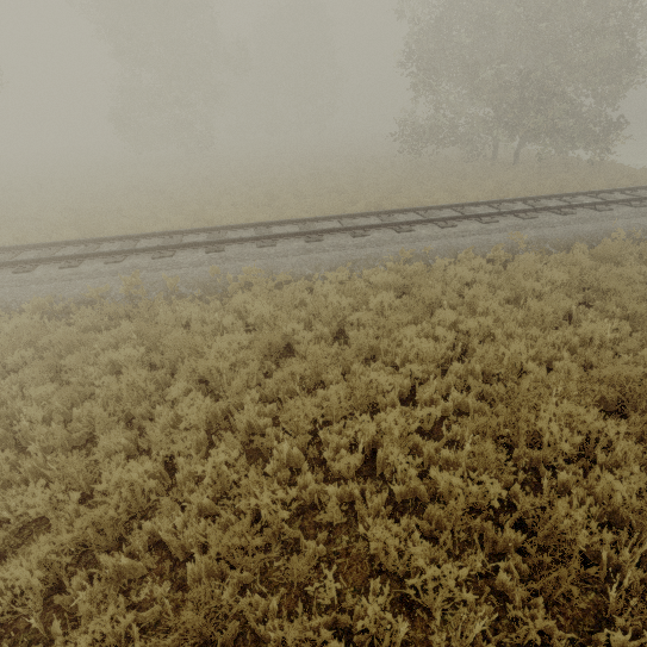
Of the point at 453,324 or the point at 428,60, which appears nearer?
the point at 453,324

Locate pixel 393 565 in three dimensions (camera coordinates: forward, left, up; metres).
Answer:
(3.69, -0.72, -2.45)

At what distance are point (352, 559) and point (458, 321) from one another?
5.04 m

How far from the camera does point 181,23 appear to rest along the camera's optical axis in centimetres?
3119

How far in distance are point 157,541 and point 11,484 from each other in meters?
2.40

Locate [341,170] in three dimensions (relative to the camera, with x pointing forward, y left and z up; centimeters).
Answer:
(2553, -126, 992)

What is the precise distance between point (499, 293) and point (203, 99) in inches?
1254

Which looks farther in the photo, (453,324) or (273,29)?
(273,29)

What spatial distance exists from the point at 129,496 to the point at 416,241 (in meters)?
9.40

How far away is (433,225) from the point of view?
11.9 m

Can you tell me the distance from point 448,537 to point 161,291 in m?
8.18

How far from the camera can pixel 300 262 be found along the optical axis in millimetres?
10148

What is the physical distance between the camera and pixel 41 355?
7.73 metres

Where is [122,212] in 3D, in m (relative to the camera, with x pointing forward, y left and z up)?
(17.80, 8.89, 4.87)

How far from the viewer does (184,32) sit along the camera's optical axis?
3367 cm

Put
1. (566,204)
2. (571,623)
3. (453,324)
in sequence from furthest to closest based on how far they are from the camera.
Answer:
(566,204)
(453,324)
(571,623)

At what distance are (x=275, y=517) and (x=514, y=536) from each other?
7.87ft

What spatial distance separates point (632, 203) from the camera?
12743 millimetres

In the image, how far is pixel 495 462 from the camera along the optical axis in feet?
13.4

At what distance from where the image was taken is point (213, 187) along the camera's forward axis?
23.1 metres

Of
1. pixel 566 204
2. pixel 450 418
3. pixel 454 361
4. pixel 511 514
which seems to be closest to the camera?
pixel 511 514

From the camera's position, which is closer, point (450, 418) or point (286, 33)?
point (450, 418)
